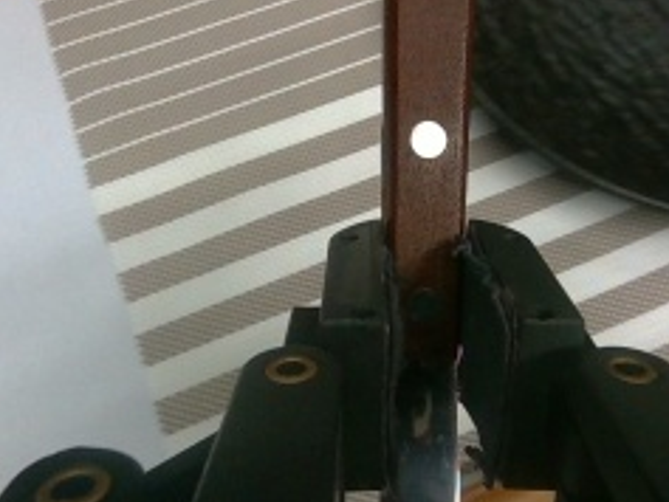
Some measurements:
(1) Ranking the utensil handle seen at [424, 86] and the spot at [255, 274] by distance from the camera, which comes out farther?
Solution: The spot at [255, 274]
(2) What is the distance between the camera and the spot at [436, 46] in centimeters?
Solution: About 8.9cm
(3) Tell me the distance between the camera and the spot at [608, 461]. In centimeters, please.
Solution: About 6.0cm
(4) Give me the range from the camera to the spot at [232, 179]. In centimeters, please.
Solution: About 21.9cm
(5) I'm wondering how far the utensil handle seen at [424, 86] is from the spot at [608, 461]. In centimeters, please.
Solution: About 5.6cm
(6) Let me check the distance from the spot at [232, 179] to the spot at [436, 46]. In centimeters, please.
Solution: About 14.0cm
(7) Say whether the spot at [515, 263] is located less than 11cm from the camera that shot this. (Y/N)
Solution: Y
